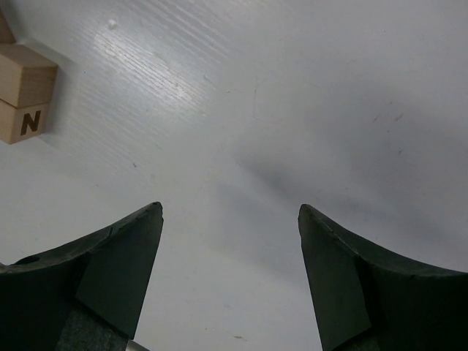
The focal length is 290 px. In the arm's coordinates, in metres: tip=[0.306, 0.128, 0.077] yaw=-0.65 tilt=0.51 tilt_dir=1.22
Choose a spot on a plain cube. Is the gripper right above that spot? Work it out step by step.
Plain cube: pixel (28, 73)
Spot straight below the gripper: (248, 165)
Error right in the image ≈ -0.137 m
Error up in the image ≈ 0.065 m
Image right, in the arm's axes = (cos(yaw), sin(yaw)) = (cos(-0.65), sin(-0.65)) = (0.796, -0.605)
Image up, in the arm's axes = (-sin(yaw), cos(yaw)) = (0.605, 0.796)
Move = error right × image right + error up × image up = -0.137 × (0.796, -0.605) + 0.065 × (0.605, 0.796) = (-0.070, 0.135) m
Target = tip + move = (0.306, 0.128) + (-0.070, 0.135) = (0.236, 0.263) m
Length of the move = √((-0.070)² + 0.135²) = 0.152 m
Lined up (within 0.02 m)? 0.152 ≥ 0.02, so no
